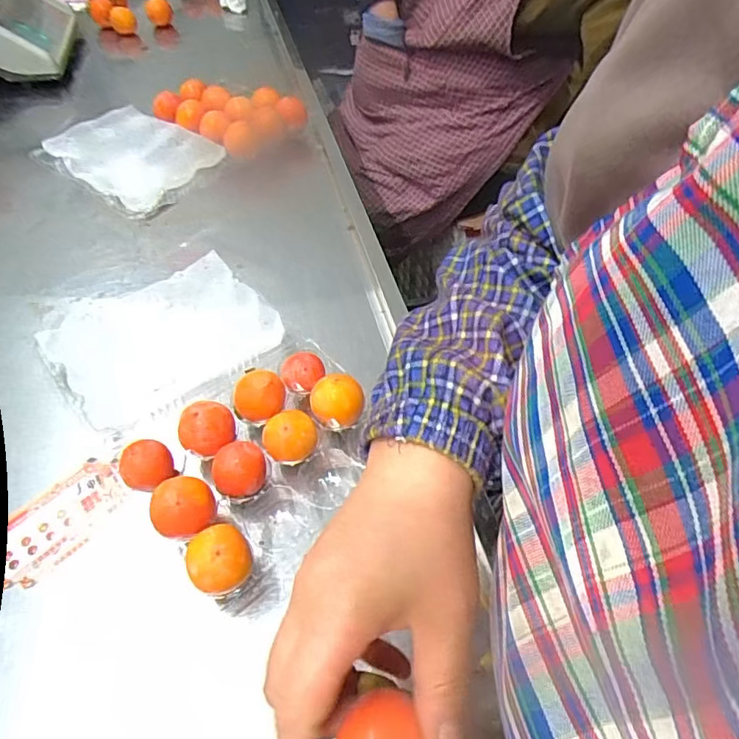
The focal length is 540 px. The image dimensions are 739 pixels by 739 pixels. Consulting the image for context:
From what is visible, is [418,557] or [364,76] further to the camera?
[364,76]

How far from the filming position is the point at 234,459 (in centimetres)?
38.9

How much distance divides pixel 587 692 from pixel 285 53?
1.023 m

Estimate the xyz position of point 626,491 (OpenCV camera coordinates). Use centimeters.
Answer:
(6.9, 3.3, 14.3)

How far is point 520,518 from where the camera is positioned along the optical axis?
216mm

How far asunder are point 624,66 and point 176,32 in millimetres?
1115

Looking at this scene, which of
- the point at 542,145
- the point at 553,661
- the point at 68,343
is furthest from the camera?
the point at 68,343

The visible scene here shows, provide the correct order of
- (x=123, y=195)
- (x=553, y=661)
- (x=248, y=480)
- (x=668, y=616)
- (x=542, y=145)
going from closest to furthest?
(x=668, y=616) < (x=553, y=661) < (x=542, y=145) < (x=248, y=480) < (x=123, y=195)

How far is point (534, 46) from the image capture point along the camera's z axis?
0.760 meters

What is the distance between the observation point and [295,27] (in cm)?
119.6

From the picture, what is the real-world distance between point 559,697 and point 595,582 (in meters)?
0.073

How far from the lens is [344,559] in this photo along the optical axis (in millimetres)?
220

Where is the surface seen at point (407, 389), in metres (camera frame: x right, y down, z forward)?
(0.018, 0.009, 0.257)

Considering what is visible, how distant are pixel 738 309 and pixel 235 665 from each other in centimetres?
36.0

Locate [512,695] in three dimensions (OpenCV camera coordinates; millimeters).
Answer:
(54, 122, 201)

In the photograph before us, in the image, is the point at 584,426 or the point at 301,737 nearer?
the point at 584,426

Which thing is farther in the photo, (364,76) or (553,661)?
(364,76)

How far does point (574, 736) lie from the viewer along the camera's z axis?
18.3cm

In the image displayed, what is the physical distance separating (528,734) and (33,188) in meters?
0.718

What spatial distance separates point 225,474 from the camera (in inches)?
15.08

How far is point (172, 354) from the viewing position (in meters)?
0.499

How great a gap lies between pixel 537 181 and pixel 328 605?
25.0 cm

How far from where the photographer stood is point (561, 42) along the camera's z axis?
757mm
